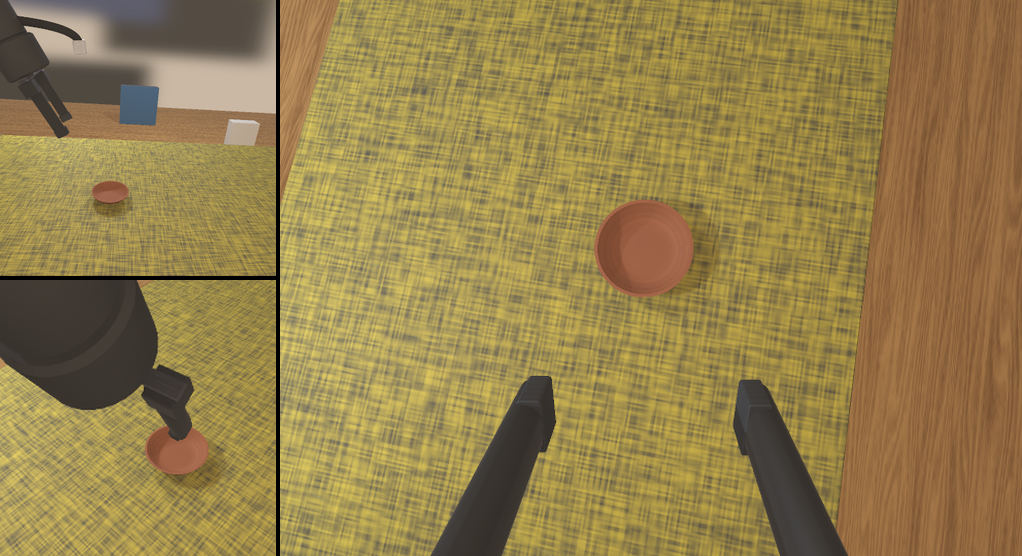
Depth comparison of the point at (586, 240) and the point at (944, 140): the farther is the point at (944, 140).
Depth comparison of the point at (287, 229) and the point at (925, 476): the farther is the point at (925, 476).
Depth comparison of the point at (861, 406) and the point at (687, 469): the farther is the point at (861, 406).
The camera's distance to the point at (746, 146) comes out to thirty-five centimetres.
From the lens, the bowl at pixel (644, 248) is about thirty-four centimetres away.
